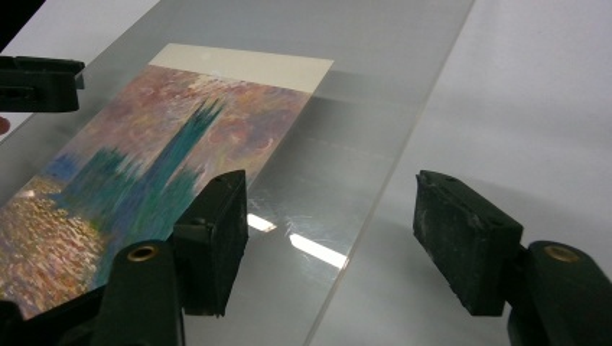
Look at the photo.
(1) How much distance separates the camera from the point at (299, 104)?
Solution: 137 millimeters from the camera.
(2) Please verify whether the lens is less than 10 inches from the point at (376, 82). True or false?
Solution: True.
